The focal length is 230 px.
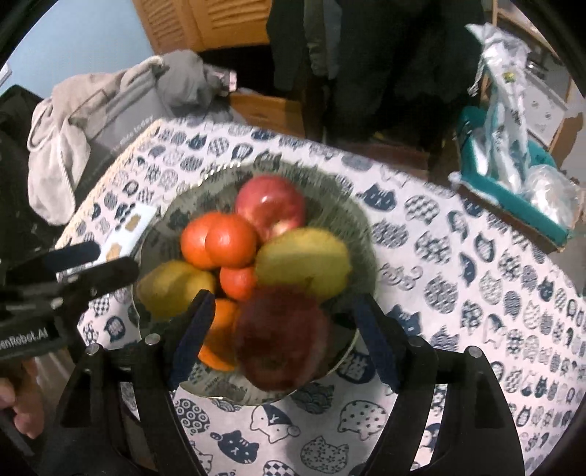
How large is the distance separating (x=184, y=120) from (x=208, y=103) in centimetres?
33.8

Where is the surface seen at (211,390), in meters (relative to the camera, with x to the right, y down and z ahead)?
(-0.059, 0.127, 0.148)

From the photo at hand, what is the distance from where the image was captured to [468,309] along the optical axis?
16.5cm

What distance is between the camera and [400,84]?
37.2 centimetres

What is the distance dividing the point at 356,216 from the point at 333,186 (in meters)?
0.039

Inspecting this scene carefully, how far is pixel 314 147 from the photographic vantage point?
289 millimetres

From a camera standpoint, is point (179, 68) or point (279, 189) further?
point (179, 68)

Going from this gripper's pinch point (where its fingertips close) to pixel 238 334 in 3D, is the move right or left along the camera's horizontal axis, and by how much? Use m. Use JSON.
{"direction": "left", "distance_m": 0.030}

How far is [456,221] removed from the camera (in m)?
0.197

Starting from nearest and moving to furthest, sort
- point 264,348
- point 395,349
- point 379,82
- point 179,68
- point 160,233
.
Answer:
point 395,349, point 264,348, point 160,233, point 379,82, point 179,68

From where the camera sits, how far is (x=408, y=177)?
242 millimetres

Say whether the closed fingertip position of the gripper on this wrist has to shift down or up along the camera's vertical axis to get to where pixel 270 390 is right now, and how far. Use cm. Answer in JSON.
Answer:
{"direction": "down", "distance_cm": 6.0}

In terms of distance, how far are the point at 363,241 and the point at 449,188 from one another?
319 millimetres

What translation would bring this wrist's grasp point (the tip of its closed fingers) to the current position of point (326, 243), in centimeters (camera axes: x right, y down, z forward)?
(3.1, -3.1, 4.2)

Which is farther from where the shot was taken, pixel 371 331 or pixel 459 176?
pixel 459 176

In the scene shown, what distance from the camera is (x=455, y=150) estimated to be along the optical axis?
1.136 feet

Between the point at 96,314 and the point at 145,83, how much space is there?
476mm

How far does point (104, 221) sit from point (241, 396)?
37.4cm

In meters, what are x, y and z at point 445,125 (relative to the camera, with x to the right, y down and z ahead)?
(0.384, -0.264, 0.383)

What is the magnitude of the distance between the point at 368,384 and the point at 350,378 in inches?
0.67

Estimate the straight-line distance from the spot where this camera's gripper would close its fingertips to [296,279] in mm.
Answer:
35

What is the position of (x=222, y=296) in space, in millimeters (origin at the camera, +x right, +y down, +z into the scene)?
(-59, 59, 211)

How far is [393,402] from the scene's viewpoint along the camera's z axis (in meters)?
0.135

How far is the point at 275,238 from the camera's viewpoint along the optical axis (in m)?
0.183

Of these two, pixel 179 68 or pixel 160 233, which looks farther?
pixel 179 68

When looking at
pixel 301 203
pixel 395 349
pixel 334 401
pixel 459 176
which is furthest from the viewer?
pixel 459 176

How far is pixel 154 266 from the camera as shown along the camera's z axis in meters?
0.225
